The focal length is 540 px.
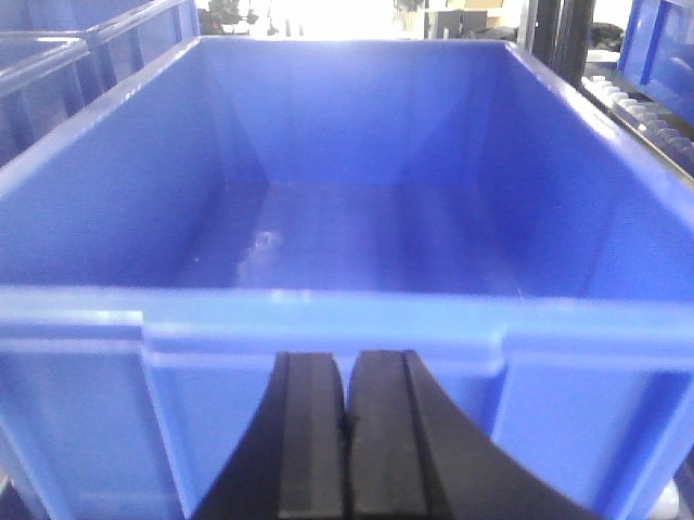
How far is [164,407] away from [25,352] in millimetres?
53

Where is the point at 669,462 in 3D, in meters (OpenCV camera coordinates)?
(0.135, 0.093, 0.226)

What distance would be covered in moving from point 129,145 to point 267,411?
1.180 feet

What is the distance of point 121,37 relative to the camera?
27.03 inches

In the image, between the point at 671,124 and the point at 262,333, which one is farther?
the point at 671,124

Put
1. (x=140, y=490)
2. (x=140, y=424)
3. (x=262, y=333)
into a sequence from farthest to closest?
(x=140, y=490), (x=140, y=424), (x=262, y=333)

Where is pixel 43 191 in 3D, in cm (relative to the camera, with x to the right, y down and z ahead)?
(-16.6, -2.8, 29.7)

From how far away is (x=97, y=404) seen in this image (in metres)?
0.214

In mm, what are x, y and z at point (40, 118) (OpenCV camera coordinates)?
(-292, -118, 516)

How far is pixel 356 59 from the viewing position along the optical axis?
591mm

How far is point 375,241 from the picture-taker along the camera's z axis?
54.4 cm

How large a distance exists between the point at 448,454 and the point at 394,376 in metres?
0.023

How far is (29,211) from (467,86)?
0.467 metres

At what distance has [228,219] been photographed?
1.910 feet

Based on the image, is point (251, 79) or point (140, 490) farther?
point (251, 79)

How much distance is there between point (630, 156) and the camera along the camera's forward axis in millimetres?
307

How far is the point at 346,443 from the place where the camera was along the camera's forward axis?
0.080 metres

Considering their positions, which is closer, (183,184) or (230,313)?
(230,313)

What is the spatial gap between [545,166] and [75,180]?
34.0 cm

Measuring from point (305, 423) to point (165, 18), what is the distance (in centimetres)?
88.7

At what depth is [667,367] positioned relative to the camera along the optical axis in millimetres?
193

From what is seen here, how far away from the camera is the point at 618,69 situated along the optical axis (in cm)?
100.7

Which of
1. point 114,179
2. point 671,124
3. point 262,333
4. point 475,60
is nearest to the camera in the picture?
point 262,333
